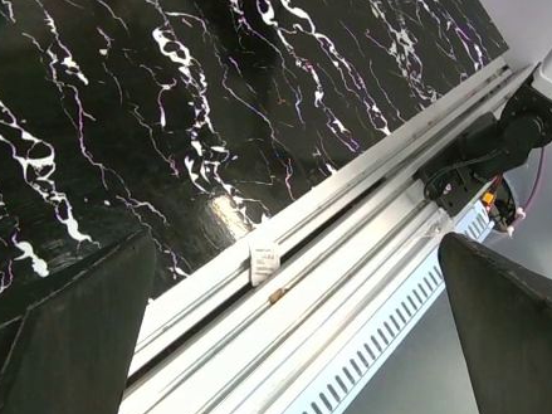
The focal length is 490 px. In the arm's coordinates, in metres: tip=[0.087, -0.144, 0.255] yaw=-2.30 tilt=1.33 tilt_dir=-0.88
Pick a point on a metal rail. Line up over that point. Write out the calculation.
Metal rail: at (318, 292)
Going straight down, the gripper lands at: (112, 331)
Gap right in the picture ≈ 0.173 m
Gap up in the picture ≈ 0.049 m
Picture right, in the arm's axes = (cos(yaw), sin(yaw)) = (cos(-2.30), sin(-2.30)) = (-0.666, -0.746)
Picture up, in the arm's axes = (-sin(yaw), cos(yaw)) = (0.746, -0.666)
Move = gap right · picture right + gap up · picture up = 0.173 · (-0.666, -0.746) + 0.049 · (0.746, -0.666) = (-0.079, -0.162) m
Target = tip + move = (0.087, -0.144) + (-0.079, -0.162) = (0.008, -0.306) m
Length of the move = √((-0.079)² + (-0.162)²) = 0.180 m
Lined up already (within 0.02 m)? 0.180 ≥ 0.02, so no
